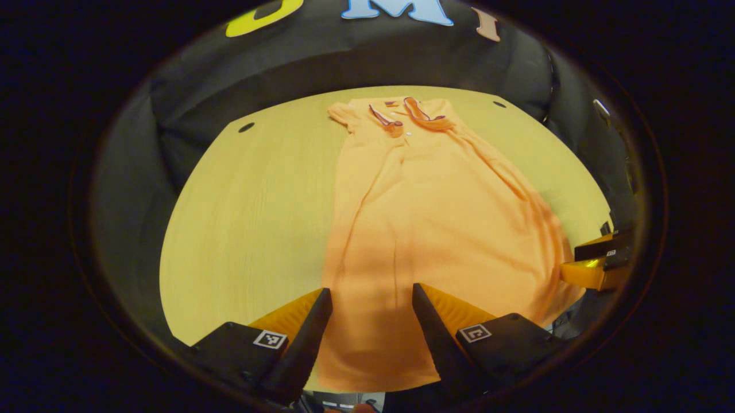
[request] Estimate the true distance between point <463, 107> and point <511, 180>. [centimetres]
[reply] Estimated: 35.0 cm.
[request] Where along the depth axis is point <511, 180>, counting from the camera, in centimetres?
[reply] The depth is 21.6 cm.
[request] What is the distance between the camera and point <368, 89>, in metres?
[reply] Point <368, 89> sits about 0.512 m away.
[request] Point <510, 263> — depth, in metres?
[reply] It's about 0.157 m away.
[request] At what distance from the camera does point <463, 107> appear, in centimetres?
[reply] 40.6 cm or so.
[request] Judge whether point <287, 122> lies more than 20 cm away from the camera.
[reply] Yep
